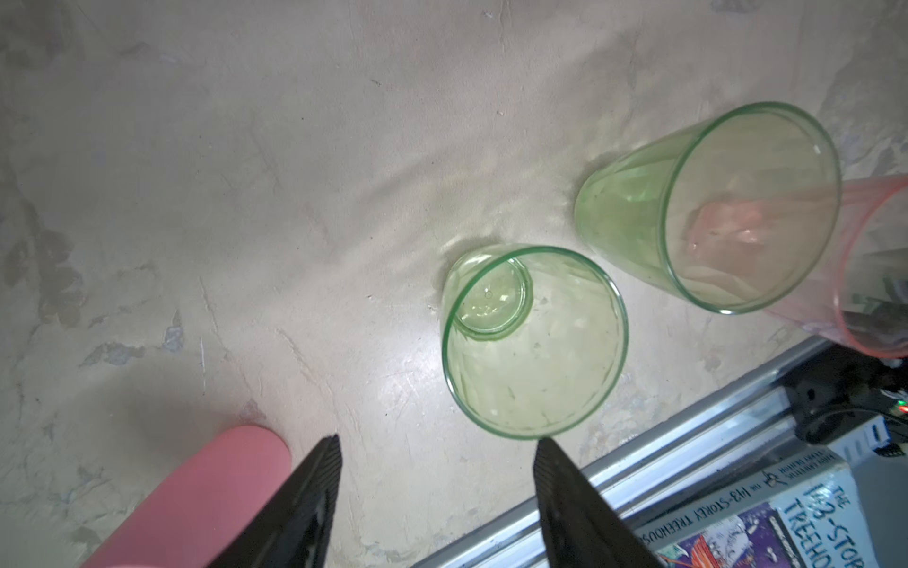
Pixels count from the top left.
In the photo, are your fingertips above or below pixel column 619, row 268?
In the photo, the fingertips are below pixel column 619, row 268.
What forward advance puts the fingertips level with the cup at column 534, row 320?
129 millimeters in the pointing direction.
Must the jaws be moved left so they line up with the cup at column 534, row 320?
no
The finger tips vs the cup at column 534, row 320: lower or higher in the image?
In the image, the finger tips appear lower than the cup at column 534, row 320.
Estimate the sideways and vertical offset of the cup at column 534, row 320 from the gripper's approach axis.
You'd move 74 millimeters to the right and 43 millimeters down.
